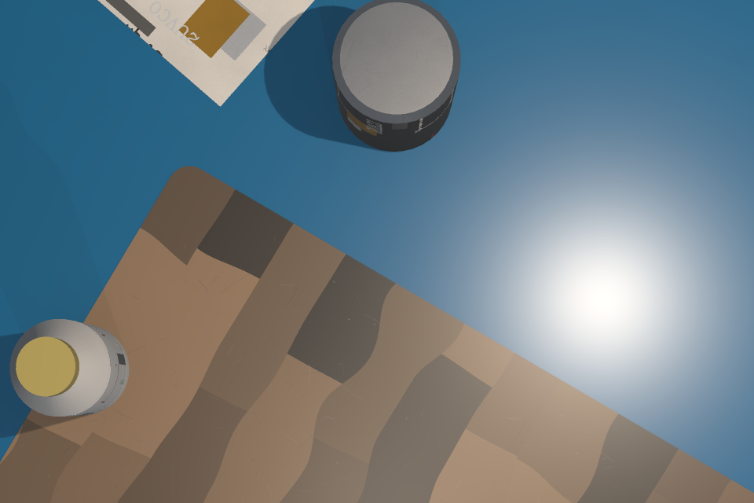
Point (713, 118) has a depth from the camera of 1096 mm.
Along the camera's viewing axis, the can at (396, 73) is 975 mm out.
The bottle at (68, 368) is at a depth of 959 mm.
From the lens, point (362, 134) is about 1056 mm away.
From where the picture was taken, point (253, 27) is about 1100 mm away.
Point (96, 365) has a depth from the camera of 989 mm.
From the bottle at (68, 368) to the can at (396, 73) it is 223 mm.
